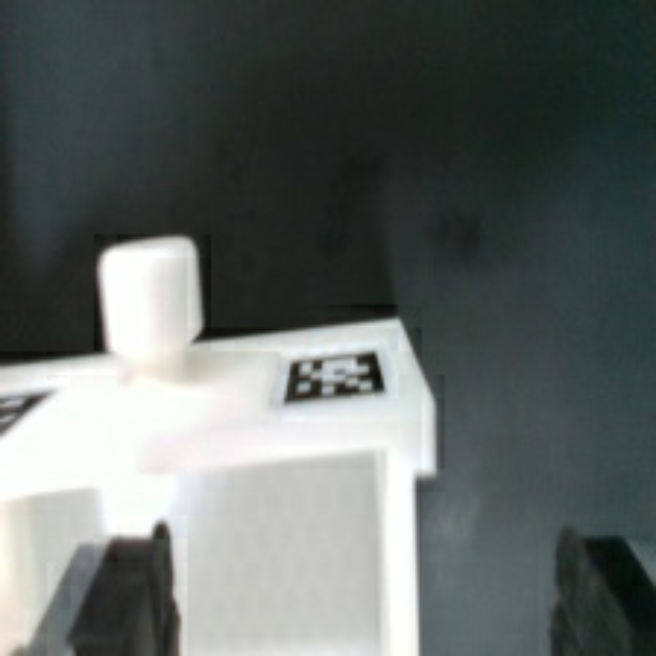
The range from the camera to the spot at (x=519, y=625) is 134 mm.
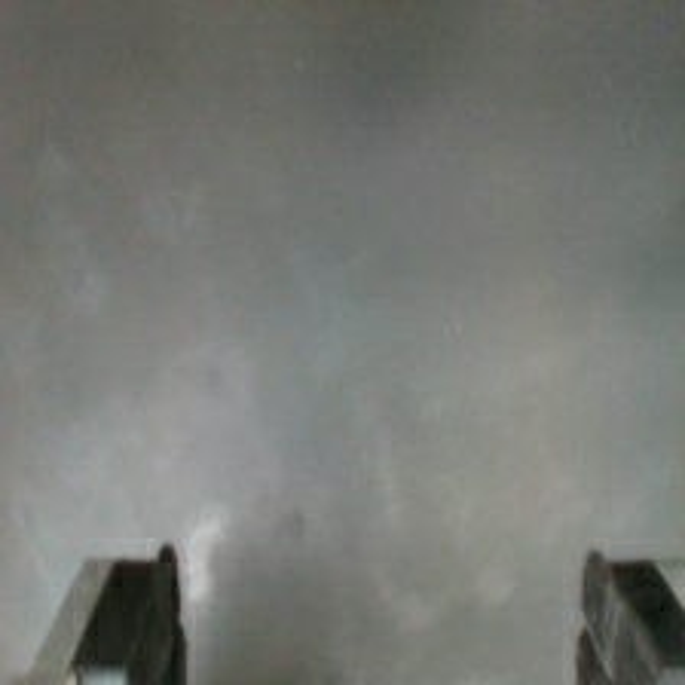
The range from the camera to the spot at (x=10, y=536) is 159 mm.
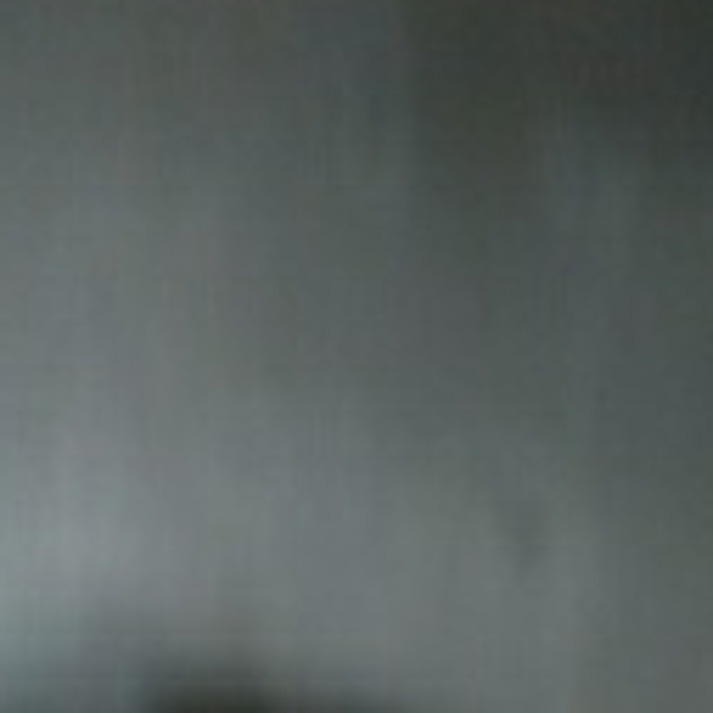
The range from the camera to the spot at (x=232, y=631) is 138 mm.
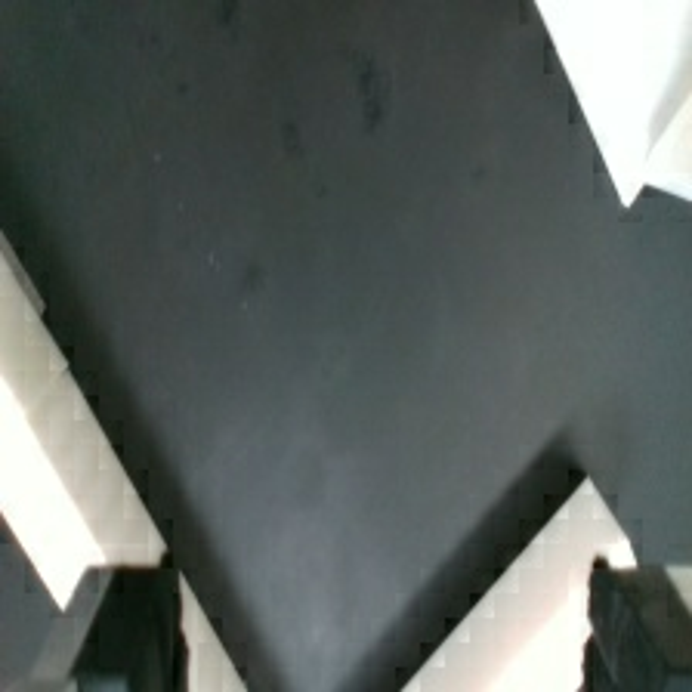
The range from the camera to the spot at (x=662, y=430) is 207 mm.
